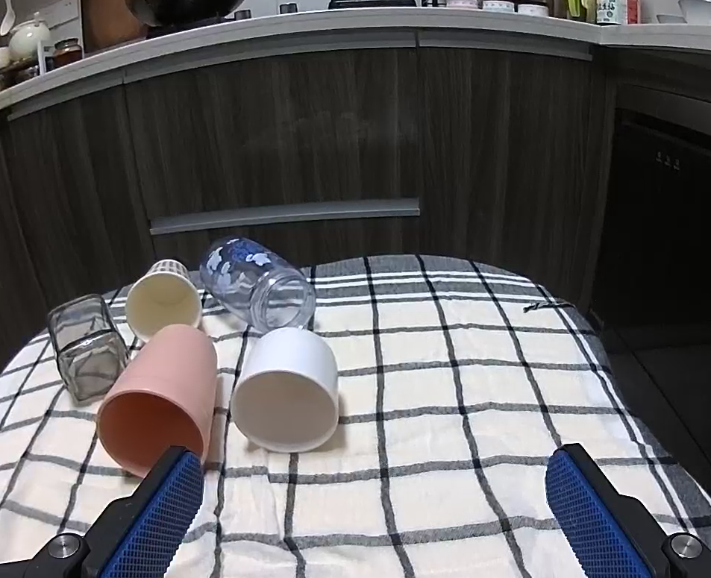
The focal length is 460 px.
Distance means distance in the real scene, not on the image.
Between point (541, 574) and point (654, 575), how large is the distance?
0.172 metres

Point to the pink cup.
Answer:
[163, 400]

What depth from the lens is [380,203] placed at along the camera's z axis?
91.3 centimetres

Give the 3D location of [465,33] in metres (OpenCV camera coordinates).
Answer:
(0.199, -0.482, 0.746)

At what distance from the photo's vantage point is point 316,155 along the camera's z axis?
869 mm

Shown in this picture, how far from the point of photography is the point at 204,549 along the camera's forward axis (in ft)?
0.704

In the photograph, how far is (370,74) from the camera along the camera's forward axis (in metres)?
0.794

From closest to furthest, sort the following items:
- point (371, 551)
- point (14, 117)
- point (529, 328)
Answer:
1. point (371, 551)
2. point (529, 328)
3. point (14, 117)

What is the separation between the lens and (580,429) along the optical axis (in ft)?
0.914

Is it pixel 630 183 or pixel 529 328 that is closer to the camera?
pixel 529 328

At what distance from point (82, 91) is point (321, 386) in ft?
2.966

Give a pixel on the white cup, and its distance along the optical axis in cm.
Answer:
(286, 389), 26.4 cm

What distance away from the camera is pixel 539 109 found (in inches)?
31.77

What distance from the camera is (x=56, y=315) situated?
359 mm

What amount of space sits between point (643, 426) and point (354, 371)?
22.8cm

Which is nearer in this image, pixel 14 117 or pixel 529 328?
pixel 529 328

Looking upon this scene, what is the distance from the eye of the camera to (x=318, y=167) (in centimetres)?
88.0

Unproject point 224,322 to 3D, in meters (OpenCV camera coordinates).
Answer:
(-0.128, 0.032, 0.436)

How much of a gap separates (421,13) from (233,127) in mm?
415
